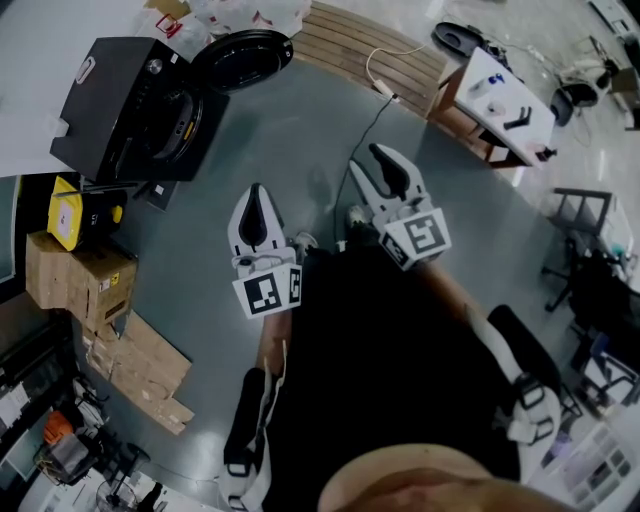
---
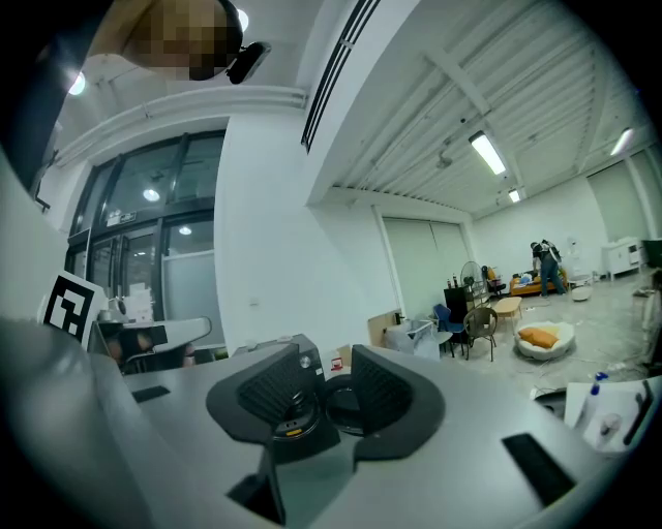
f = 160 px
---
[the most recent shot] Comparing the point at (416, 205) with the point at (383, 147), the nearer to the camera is the point at (383, 147).
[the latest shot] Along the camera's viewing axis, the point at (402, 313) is 6.6 feet out.
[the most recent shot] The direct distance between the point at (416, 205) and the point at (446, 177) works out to 2.6 feet.
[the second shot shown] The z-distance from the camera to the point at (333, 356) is 4.6 feet.
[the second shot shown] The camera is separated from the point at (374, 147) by 4.4 feet.
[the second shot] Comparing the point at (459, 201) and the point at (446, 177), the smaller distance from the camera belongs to the point at (446, 177).
